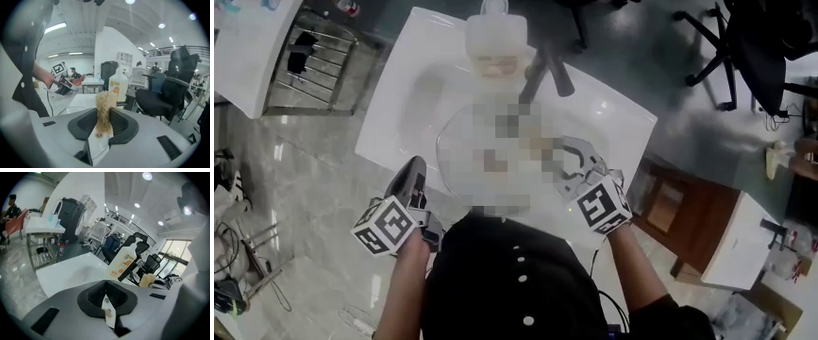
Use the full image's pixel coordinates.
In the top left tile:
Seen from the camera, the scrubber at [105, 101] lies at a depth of 10 centimetres.
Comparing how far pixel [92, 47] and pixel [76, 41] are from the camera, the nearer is pixel [76, 41].
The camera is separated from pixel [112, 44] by 238 centimetres.
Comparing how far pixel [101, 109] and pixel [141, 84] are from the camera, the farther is pixel [141, 84].
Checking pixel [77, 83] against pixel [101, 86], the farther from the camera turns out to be pixel [77, 83].
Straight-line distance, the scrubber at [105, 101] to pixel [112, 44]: 325 centimetres.
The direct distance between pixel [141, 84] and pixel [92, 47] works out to 409 centimetres.
